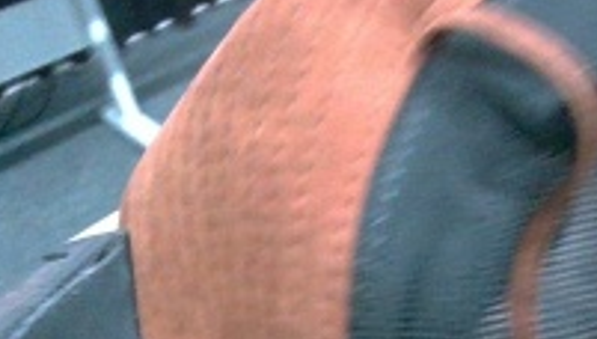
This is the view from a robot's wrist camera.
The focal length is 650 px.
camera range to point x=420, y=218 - 0.13 m
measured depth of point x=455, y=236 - 0.13 m
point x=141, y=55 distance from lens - 2.23 m
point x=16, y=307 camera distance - 0.07 m
